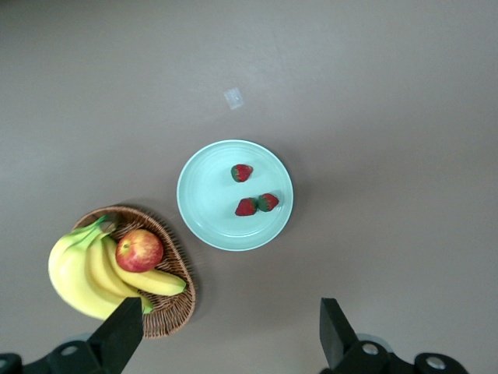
> Please state the horizontal and vertical adjustment that aligns the gripper's axis with the plate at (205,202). Round it. Answer in a sentence.
Adjust 7 cm to the left and 1 cm up.
> Forward distance along the approach axis, fingertips to the red-yellow apple? Round it. Tell me briefly.
33 cm or so.
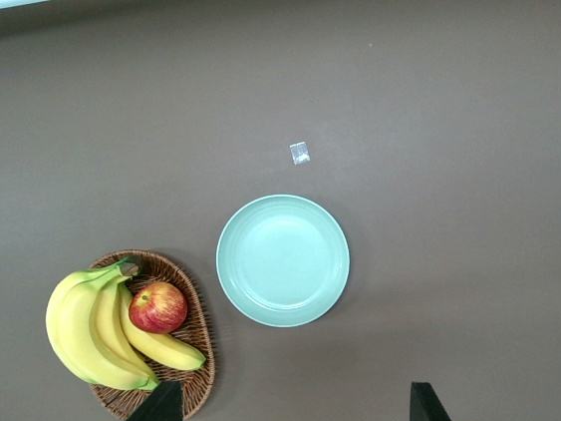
> Forward distance along the approach axis, fingertips to the red-yellow apple? Round it. Tell me briefly.
38 cm or so.
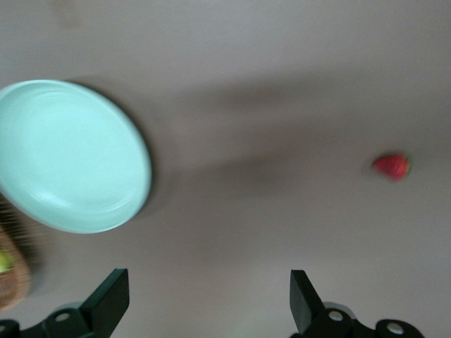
> Forward distance along the approach axis, fingertips to the basket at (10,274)? Round it. Tell me briefly.
25 cm or so.
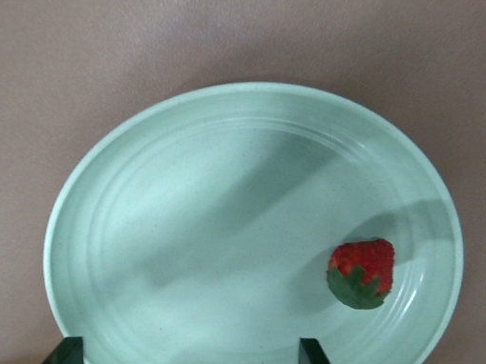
> Forward distance along the approach axis, fingertips to the plate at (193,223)? Round it. Tell me briefly.
3 cm or so.
